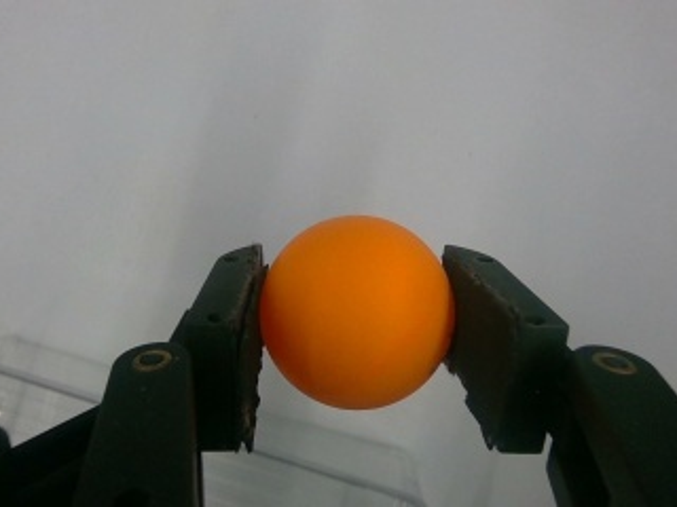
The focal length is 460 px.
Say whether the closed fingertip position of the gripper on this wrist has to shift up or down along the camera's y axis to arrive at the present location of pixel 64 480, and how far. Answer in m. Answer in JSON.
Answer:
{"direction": "down", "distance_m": 0.024}

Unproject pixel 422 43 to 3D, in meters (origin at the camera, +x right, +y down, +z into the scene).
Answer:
(0.048, -0.122, 0.267)

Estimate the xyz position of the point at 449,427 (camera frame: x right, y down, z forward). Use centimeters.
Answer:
(5.5, 8.8, 23.3)

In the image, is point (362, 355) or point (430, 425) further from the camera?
point (430, 425)

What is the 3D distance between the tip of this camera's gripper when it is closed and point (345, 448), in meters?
0.15

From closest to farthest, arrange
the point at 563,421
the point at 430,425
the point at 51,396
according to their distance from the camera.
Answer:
the point at 563,421
the point at 430,425
the point at 51,396

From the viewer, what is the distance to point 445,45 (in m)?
0.27

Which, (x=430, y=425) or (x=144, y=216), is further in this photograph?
(x=144, y=216)

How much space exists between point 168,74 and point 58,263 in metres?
0.13

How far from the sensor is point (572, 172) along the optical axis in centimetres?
24.8

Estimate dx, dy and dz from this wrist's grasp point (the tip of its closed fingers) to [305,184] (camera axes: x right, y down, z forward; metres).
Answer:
(-0.023, -0.045, 0.147)

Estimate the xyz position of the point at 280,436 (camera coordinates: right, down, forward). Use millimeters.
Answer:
(-31, 96, 239)

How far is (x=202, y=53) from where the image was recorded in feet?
0.92

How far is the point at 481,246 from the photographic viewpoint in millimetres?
246

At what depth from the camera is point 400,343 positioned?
8.1cm

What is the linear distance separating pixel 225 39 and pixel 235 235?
0.412 ft

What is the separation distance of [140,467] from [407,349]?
48 millimetres

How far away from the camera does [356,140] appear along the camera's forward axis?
0.857 feet

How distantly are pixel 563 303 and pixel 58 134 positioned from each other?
313mm

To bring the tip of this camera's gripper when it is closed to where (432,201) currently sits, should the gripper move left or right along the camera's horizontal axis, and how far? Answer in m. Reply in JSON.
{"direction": "right", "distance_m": 0.047}

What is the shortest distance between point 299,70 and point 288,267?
0.707ft

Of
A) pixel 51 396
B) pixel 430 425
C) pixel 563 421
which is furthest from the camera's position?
pixel 51 396

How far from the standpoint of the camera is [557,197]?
24.7cm

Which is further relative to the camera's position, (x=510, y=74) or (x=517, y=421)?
(x=510, y=74)

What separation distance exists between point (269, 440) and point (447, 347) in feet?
0.59

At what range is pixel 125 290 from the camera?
26.0 centimetres

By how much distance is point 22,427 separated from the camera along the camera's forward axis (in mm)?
253
